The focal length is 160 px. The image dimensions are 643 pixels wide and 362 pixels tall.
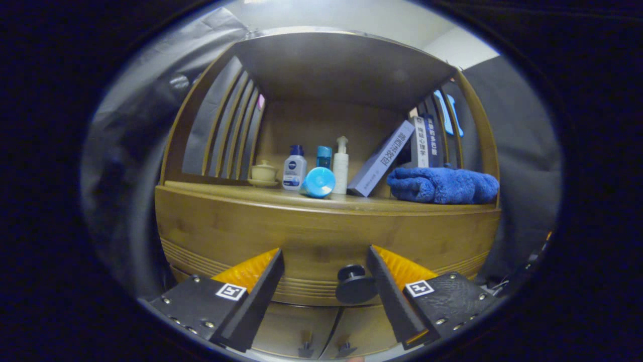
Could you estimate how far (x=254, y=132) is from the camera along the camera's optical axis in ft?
1.60

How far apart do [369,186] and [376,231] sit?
0.21 meters

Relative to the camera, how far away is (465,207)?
16.2 cm

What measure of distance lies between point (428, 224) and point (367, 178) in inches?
8.21

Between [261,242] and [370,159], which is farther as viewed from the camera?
[370,159]

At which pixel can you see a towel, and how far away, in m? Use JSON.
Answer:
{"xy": [441, 185], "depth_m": 0.173}

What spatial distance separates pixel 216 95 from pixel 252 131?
311 mm

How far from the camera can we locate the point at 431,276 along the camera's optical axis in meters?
0.07

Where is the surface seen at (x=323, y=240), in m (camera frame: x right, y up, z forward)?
(-0.001, -0.057, 0.148)

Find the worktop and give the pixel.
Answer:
(241, 192)

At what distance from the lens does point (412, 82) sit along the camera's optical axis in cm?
33.0

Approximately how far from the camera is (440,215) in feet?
0.51

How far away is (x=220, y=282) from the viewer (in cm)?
6.6

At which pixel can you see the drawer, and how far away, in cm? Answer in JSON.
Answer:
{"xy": [326, 246], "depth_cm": 14.9}

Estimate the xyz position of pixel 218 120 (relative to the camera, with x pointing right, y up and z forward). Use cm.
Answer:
(-22.2, 16.1, 26.6)

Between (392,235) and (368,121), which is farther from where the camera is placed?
(368,121)

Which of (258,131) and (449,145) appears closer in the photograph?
(449,145)

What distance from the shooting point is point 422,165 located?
35.3 centimetres

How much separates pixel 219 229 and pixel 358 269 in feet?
0.49

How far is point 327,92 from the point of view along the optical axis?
46.7cm
